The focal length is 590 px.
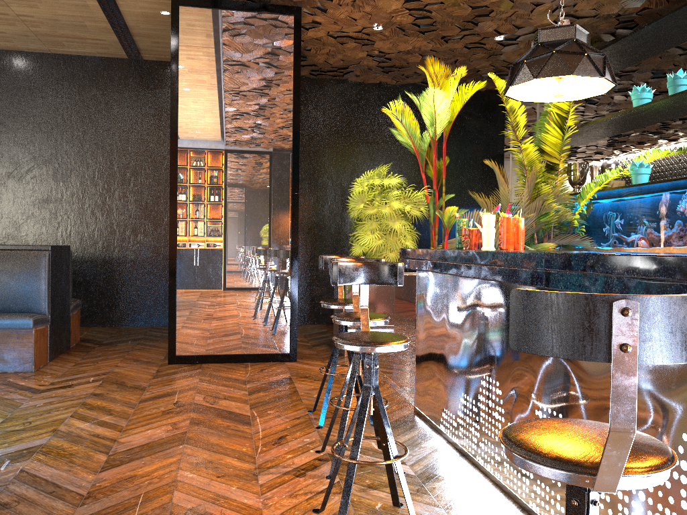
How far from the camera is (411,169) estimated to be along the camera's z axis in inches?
356

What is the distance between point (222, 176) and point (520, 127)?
11.4ft

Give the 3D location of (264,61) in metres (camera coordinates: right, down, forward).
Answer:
(-0.78, -1.94, 5.89)

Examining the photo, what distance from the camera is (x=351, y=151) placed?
887 centimetres

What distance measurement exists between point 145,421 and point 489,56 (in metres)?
6.15

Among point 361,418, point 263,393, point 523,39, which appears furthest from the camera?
point 523,39

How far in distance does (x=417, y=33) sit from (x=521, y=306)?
6387mm

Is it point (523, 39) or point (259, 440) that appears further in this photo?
point (523, 39)

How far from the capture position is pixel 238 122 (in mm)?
5860

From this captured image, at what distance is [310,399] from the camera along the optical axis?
4546 mm

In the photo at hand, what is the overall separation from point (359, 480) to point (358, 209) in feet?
11.9

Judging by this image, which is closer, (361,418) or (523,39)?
(361,418)

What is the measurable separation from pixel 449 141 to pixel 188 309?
514 centimetres

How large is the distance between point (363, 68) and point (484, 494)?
6.60m

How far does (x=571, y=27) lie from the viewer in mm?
3199

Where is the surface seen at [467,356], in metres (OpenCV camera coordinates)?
(0.69, 0.56, 3.34)

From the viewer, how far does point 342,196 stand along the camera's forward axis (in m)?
8.85

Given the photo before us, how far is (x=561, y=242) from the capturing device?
6889mm

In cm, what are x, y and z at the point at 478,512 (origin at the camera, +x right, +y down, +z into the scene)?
(60, 113, 264)

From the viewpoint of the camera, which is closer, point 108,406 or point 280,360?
point 108,406

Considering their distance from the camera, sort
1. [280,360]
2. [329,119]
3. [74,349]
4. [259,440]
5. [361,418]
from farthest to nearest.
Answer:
[329,119], [74,349], [280,360], [259,440], [361,418]

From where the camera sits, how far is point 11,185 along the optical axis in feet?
26.2

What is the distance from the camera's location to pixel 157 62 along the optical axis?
8317 mm
